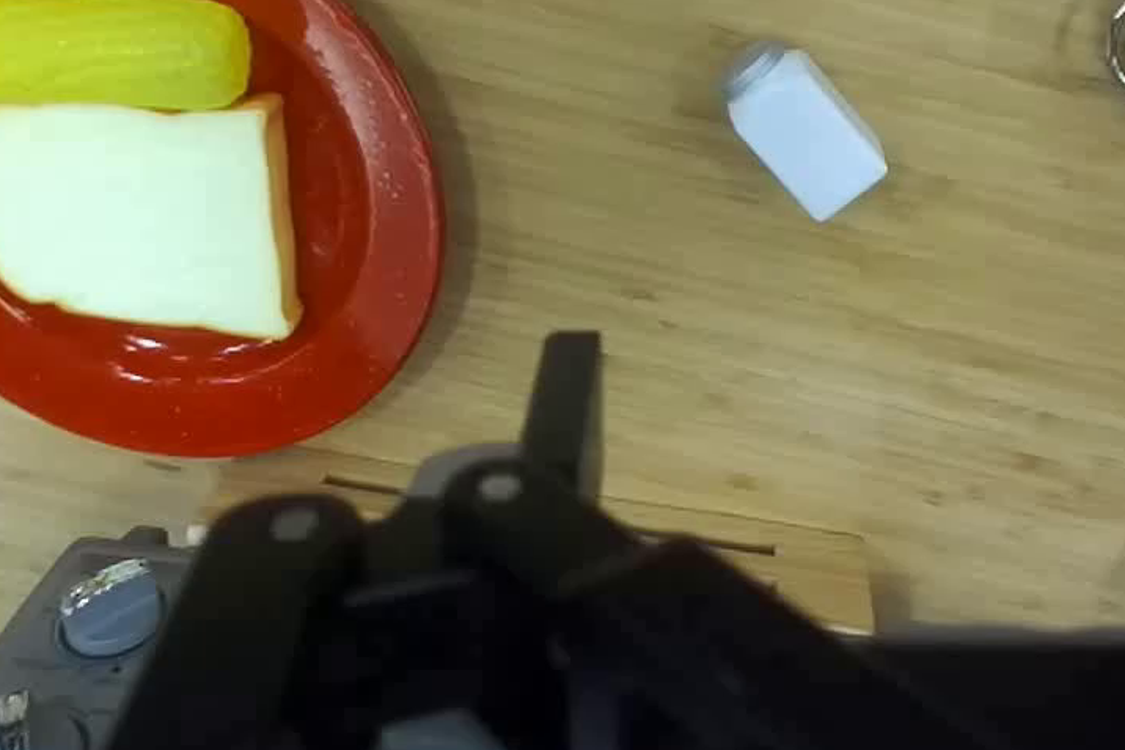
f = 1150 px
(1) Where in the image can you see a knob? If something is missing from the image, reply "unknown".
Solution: (112, 612)
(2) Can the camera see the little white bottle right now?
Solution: Yes.
